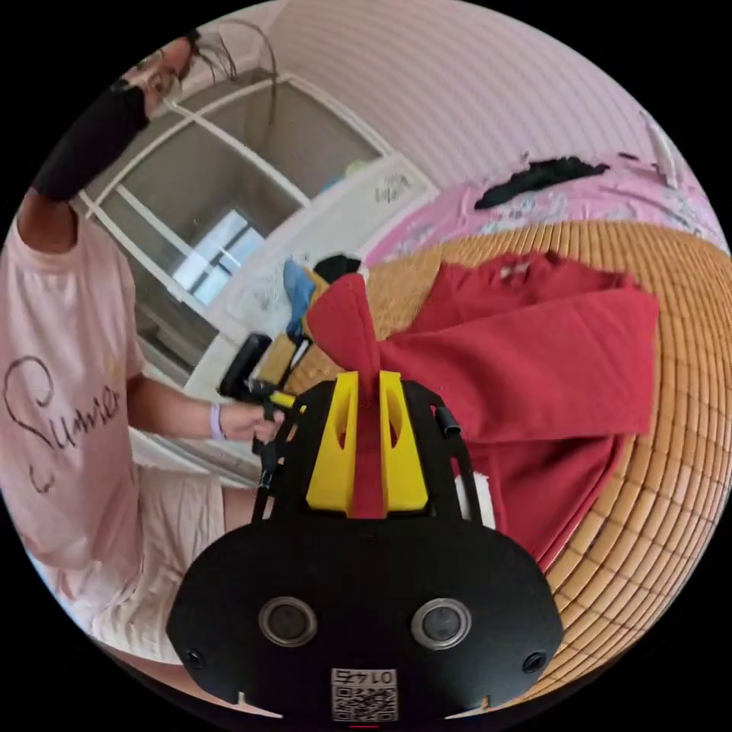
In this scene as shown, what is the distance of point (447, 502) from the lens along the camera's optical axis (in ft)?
0.186

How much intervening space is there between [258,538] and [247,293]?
1285 mm

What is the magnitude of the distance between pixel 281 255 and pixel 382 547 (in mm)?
1355

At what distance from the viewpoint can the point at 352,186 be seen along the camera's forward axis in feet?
3.698

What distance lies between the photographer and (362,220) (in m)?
1.216

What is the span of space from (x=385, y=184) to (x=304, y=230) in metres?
0.741

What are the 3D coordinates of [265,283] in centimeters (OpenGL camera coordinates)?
(-57.1, 50.9, -107.3)

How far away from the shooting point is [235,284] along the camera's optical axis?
1.003 meters

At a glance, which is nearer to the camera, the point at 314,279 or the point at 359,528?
the point at 359,528

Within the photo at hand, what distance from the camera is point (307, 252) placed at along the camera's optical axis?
1.133m

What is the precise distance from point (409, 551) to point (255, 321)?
4.186 ft

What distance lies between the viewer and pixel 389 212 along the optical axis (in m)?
1.272

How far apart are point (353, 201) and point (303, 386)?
1.270 m

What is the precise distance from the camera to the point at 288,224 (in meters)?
1.043

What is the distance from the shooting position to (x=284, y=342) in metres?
0.914

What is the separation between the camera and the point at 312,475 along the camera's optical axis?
0.065 meters

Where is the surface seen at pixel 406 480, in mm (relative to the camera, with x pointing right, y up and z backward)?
(13, -35, -64)

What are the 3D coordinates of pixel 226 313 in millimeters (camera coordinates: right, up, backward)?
(-783, 335, -1016)

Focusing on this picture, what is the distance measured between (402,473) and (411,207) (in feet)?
6.020

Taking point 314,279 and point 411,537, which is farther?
point 314,279
